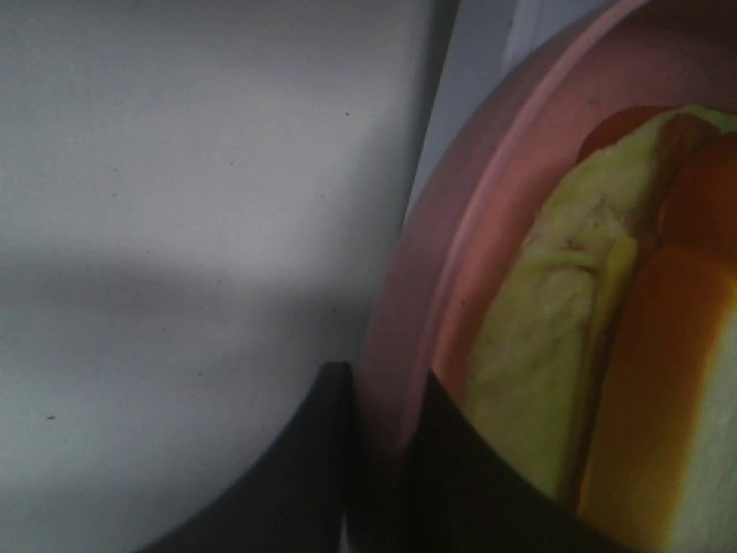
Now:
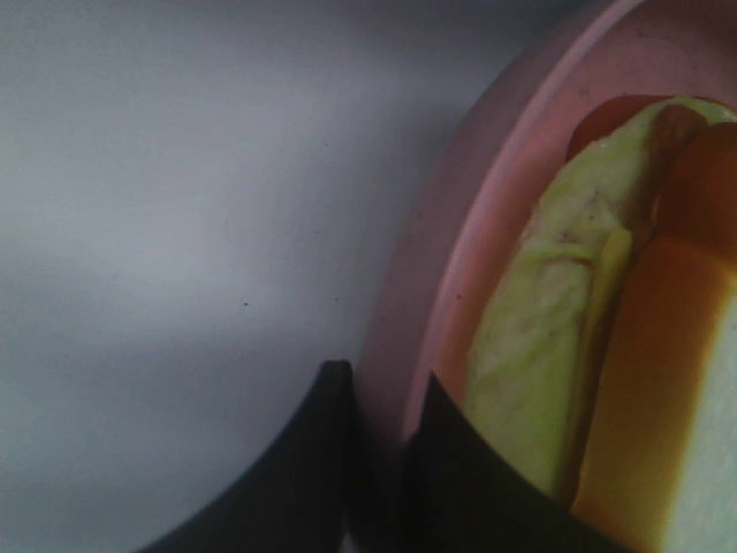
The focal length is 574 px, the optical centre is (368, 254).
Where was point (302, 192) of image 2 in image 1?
[119, 268]
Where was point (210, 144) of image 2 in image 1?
out of view
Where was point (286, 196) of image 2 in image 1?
[94, 278]
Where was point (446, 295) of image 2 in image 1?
moved
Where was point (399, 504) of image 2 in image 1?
on the gripper
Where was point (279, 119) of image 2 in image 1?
[51, 176]
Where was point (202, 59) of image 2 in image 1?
out of view
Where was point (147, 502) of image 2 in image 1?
out of view
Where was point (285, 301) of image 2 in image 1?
[135, 415]
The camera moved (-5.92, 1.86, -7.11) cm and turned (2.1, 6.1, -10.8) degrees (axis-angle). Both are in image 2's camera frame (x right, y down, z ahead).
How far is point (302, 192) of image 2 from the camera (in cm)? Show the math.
Match in image 1: (119, 268)
Lens distortion: small
Corrected for the turn = (119, 268) rotated by (-2.1, -6.1, 10.8) degrees = (43, 235)
Disparity in x = 43 - 302 = -259 px
Pixels from centre = 43 - 368 = -325 px
Depth = (focal length * move right - pixels from centre * move ahead) / disparity = (574 * (-5.92) - (-325) * (-7.11)) / (-259) = (-3398.08 - 2310.75) / (-259) = -5708.83 / (-259) = 22.0 cm
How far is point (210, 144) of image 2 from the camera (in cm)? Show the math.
Match in image 1: out of view, so can't triangulate
Estimated depth ≈ 20.0 cm
